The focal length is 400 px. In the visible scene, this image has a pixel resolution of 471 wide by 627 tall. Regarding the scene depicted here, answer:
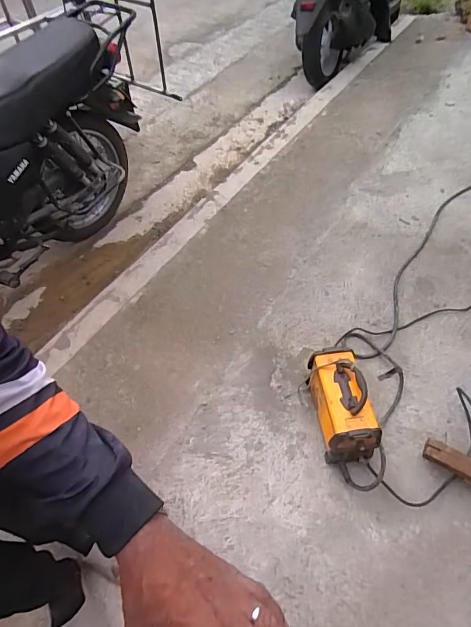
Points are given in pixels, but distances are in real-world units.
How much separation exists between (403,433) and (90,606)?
0.97 m

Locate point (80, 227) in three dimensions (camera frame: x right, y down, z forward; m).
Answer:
(-0.803, -0.449, 2.050)

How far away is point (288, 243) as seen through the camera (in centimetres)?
176.7

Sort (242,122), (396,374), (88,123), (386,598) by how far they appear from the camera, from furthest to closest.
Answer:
(242,122)
(88,123)
(396,374)
(386,598)

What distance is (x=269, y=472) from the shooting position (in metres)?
1.16

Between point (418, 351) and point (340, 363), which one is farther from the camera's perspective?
point (418, 351)

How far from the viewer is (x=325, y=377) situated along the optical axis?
1137 mm

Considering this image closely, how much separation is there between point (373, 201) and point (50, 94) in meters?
1.43

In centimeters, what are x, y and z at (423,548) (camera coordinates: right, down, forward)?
(49.2, 61.6, 103.3)

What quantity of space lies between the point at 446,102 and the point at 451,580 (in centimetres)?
250.4

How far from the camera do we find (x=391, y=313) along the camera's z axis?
1475 millimetres

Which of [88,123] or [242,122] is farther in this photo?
[242,122]

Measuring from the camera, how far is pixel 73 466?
0.35 m

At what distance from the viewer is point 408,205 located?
6.030 ft

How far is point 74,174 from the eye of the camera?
172.2cm

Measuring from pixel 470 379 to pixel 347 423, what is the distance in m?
0.56

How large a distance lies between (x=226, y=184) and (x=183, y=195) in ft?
1.11

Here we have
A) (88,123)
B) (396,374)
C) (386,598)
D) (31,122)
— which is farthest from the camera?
(88,123)

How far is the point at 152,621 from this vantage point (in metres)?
0.30

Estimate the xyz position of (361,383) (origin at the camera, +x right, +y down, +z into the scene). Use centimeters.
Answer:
(34.6, 19.1, 108.3)

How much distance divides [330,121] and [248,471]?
77.95 inches

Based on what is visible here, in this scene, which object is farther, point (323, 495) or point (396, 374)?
point (396, 374)

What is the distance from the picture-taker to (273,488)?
1.13m
